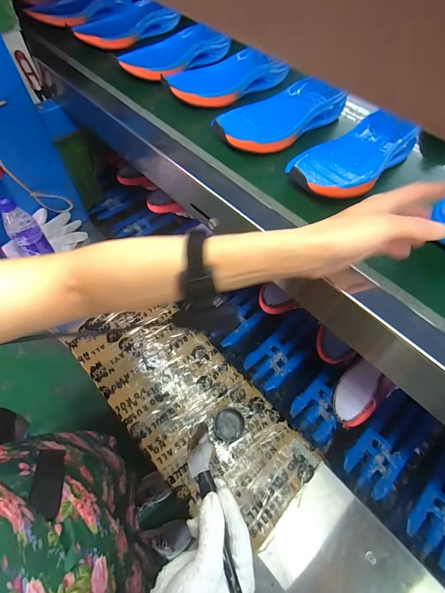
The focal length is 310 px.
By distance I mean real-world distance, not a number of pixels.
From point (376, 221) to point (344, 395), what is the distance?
508 mm

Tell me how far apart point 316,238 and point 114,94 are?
506mm

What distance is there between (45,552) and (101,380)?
0.420 metres

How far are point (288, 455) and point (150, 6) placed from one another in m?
0.933

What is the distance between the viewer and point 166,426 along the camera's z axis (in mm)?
617

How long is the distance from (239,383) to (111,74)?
25.11 inches

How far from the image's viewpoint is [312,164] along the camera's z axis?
429mm

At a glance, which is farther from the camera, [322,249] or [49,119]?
[49,119]

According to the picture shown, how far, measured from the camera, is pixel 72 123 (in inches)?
27.19

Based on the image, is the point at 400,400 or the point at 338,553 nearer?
the point at 338,553

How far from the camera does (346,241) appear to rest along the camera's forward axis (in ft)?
0.872

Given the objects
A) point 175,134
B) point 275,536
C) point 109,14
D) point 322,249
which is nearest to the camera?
point 322,249

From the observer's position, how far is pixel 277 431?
2.025 feet

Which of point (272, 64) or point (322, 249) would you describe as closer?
point (322, 249)

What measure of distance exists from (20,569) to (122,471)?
0.471m

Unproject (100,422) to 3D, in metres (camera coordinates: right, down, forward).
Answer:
(-0.510, 0.525, 1.312)

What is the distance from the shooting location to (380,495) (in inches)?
23.60

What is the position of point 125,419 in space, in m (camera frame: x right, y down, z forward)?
(-0.191, 0.243, 0.622)

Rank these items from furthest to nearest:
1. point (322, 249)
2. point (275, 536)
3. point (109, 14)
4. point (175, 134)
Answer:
point (109, 14) > point (275, 536) > point (175, 134) > point (322, 249)

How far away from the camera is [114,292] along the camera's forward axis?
305 mm

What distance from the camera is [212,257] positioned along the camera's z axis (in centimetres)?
29.2

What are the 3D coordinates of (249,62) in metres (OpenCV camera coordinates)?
(0.047, -0.405, 0.545)

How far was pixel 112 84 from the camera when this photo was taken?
578mm
